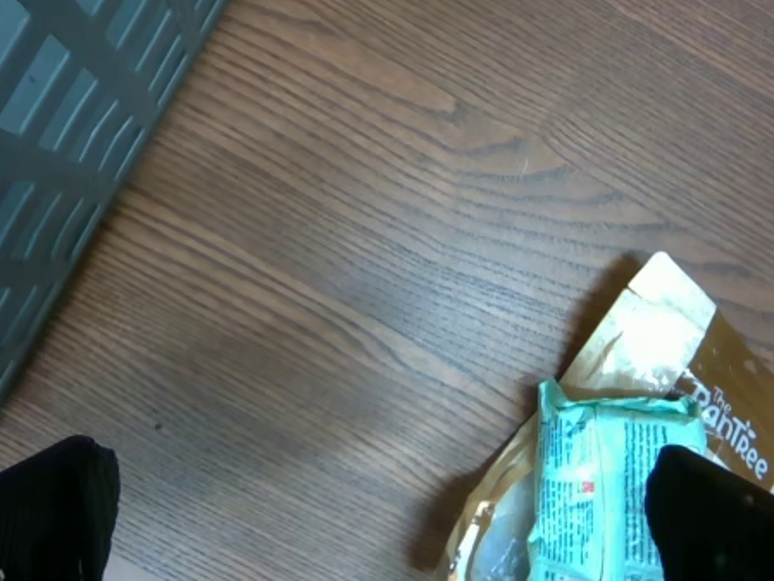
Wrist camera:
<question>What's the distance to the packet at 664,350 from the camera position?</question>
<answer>About 265 mm</answer>
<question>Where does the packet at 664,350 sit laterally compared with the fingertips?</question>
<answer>Right by 137 mm</answer>
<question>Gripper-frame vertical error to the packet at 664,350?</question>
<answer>Down by 78 mm</answer>
